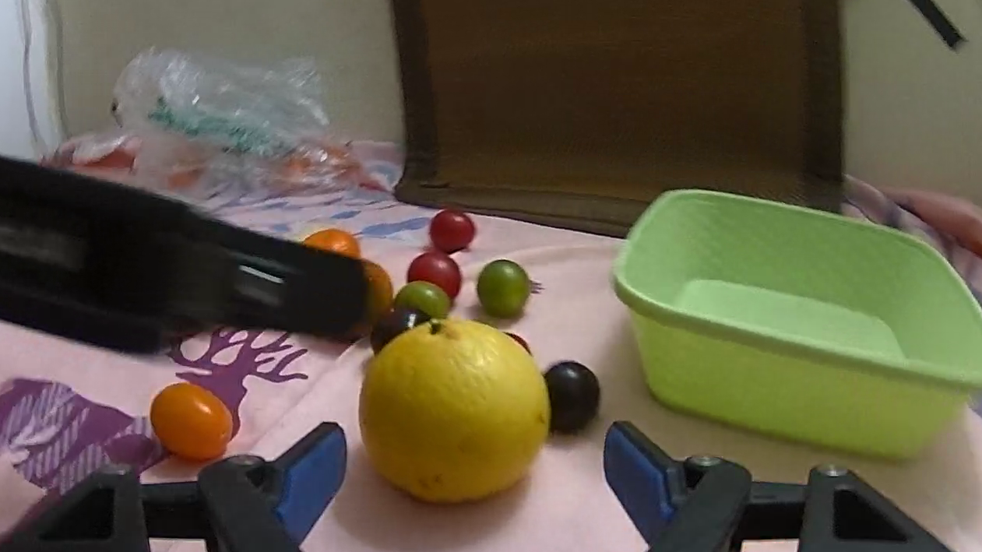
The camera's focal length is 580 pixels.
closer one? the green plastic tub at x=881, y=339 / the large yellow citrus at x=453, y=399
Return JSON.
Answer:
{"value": "large yellow citrus"}
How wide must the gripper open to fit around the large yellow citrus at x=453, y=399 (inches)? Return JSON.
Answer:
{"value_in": 2.4}
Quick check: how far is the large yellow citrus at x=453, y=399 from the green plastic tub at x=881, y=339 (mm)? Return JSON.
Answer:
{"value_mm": 253}
